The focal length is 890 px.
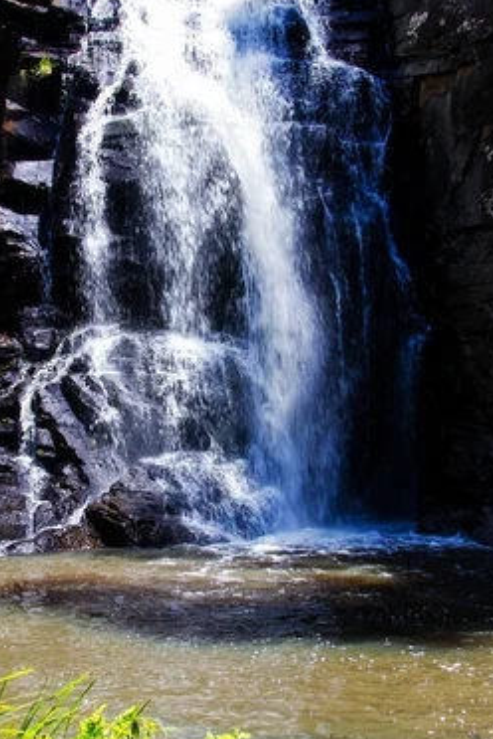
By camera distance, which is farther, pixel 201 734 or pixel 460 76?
pixel 460 76

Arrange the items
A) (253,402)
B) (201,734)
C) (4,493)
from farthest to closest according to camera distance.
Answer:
(253,402) > (4,493) > (201,734)

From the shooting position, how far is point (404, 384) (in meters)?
13.4

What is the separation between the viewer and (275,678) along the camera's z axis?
526cm

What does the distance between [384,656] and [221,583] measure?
8.43ft

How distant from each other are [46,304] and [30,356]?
1058mm

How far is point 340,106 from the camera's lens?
15141 millimetres

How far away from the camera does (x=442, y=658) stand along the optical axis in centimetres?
583

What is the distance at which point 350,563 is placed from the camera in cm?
937

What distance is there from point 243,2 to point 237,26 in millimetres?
751

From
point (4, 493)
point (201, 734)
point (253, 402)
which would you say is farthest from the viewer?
point (253, 402)

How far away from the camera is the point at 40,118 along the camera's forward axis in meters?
14.9

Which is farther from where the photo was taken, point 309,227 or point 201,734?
point 309,227

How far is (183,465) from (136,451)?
2.26ft

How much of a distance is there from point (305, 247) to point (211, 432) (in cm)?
353

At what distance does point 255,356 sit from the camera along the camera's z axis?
1333cm

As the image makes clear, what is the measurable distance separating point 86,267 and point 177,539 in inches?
200

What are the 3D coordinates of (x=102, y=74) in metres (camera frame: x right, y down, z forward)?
(-2.55, -5.22, 15.54)

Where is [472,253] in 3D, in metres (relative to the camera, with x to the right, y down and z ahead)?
(3.22, -1.67, 12.81)

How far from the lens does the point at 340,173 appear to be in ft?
47.9

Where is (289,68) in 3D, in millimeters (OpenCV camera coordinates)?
(763, -5384, 15809)

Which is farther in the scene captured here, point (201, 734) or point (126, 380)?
point (126, 380)

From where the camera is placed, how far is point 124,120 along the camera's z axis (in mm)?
14632
